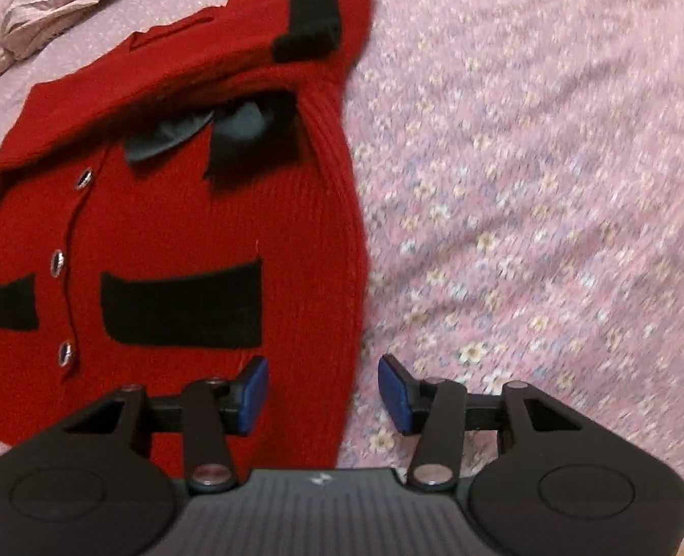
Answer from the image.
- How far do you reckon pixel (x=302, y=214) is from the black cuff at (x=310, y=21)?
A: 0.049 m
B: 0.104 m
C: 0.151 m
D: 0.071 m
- C
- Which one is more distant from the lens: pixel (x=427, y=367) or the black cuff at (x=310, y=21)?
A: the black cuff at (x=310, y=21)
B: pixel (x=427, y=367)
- A
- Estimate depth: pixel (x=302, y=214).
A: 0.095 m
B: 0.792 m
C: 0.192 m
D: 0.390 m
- C
